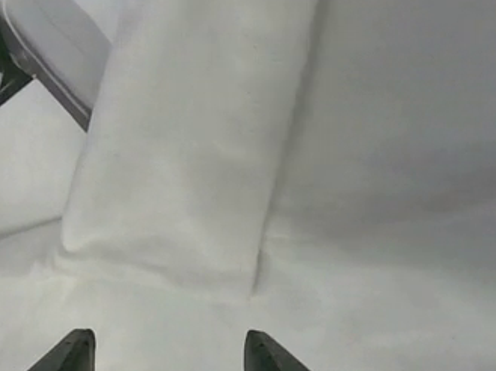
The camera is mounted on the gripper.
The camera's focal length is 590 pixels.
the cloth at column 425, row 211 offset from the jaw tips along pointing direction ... 1.3 inches
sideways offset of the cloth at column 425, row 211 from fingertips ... right: 2.7 inches
